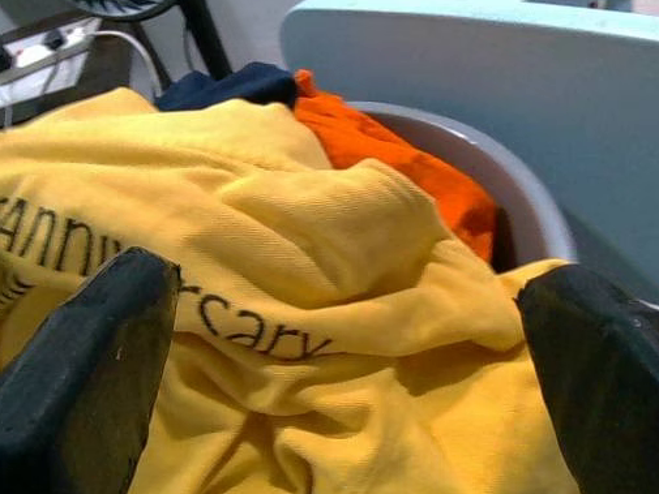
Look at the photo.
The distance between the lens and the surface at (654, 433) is 0.066 m.
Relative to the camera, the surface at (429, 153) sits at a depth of 0.379 m.
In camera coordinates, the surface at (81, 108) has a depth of 0.284 m.
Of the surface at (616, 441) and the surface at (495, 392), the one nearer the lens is the surface at (616, 441).
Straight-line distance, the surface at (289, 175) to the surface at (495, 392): 0.130 m.
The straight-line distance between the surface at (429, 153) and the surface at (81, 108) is 0.227 m.
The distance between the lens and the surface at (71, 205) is 0.223 m.
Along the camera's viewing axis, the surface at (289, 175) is 0.232 m out.
